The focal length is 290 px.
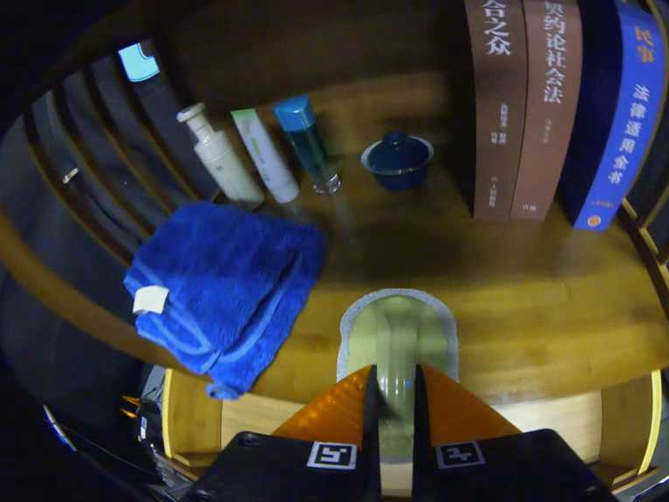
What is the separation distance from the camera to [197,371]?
21.7 cm

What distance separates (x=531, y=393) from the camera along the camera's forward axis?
0.138 m

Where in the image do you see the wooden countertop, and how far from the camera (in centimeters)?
(558, 306), 16.8 centimeters

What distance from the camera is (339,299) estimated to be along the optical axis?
244 millimetres

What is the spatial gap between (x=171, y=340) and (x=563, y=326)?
0.334 meters

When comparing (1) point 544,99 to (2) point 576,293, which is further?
(2) point 576,293

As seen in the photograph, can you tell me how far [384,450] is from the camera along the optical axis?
10.5 cm

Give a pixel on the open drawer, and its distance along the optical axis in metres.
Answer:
(195, 419), 0.273 metres

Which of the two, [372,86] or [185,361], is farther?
[372,86]

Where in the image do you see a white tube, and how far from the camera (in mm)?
(264,155), 301 mm

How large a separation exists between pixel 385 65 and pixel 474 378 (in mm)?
364

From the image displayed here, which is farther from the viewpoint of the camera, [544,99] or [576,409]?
[576,409]

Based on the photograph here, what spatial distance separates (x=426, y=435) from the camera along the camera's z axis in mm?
66

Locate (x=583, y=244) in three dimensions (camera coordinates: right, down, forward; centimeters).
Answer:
(22.4, -0.9, 18.9)

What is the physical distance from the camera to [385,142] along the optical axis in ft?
0.912

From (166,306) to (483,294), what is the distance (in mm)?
281

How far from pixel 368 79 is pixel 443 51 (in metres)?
0.097

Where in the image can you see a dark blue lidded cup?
[398, 161]

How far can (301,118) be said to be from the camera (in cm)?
25.0

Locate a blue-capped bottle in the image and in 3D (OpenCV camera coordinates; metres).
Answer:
(309, 144), at (-0.031, -0.126, 0.281)

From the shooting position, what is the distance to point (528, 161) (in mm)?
174

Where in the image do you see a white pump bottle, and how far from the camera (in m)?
[219,160], 0.307 m

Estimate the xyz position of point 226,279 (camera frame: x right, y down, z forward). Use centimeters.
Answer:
(-8.9, 2.6, 22.1)
